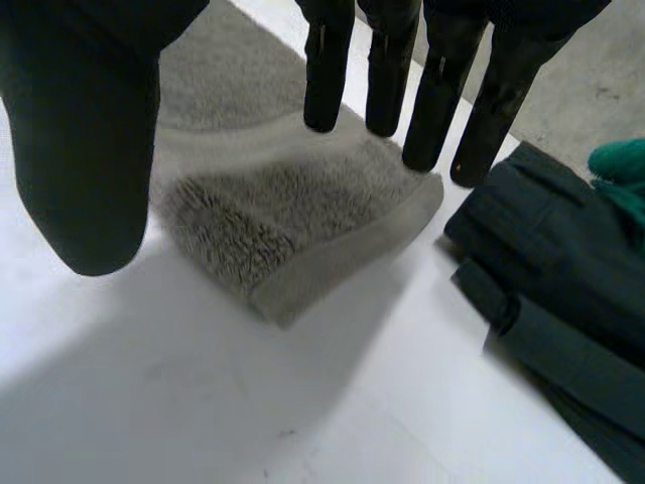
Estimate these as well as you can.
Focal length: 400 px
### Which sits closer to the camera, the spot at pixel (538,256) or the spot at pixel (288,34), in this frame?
the spot at pixel (538,256)

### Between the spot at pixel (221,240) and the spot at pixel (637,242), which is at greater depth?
the spot at pixel (637,242)

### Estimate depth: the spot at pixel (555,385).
7.5 inches

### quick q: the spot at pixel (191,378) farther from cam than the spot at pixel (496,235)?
no

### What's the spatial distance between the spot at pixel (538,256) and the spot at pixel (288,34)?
12.3 inches

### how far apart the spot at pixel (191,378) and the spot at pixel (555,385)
6.7 inches

